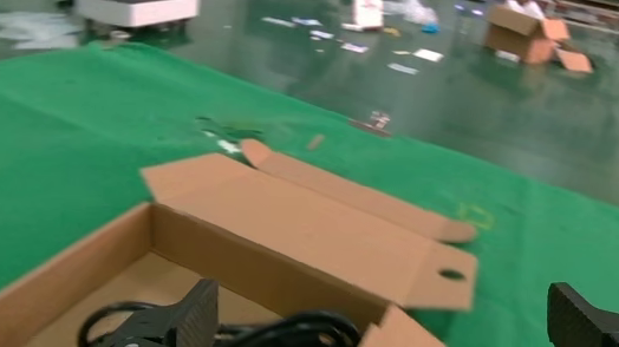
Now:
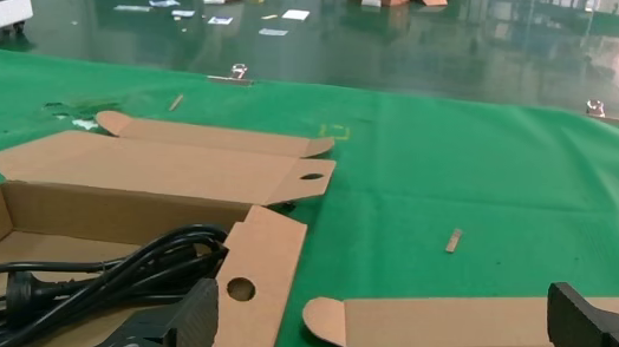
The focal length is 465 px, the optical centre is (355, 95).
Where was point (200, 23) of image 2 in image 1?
[333, 45]
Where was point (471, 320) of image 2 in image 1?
out of view
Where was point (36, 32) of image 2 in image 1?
[195, 30]
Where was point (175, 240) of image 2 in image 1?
[302, 324]
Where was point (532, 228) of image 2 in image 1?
out of view
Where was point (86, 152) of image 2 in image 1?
[228, 183]
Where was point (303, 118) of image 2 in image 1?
[441, 190]
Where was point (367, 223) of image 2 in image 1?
out of view
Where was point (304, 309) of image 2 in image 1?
out of view
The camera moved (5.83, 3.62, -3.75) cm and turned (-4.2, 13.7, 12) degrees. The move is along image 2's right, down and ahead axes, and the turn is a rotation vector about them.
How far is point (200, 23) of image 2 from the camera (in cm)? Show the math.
In image 1: (333, 45)
Lens distortion: small
Without the rotation = (333, 45) rotated by (4.2, -13.7, -12) degrees = (204, 25)
Disparity in x = 204 - 200 = 4 px, too small to triangulate
Estimated depth: about 338.2 cm
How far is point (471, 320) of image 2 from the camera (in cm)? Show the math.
In image 1: out of view, so can't triangulate
Estimated depth: about 36.0 cm
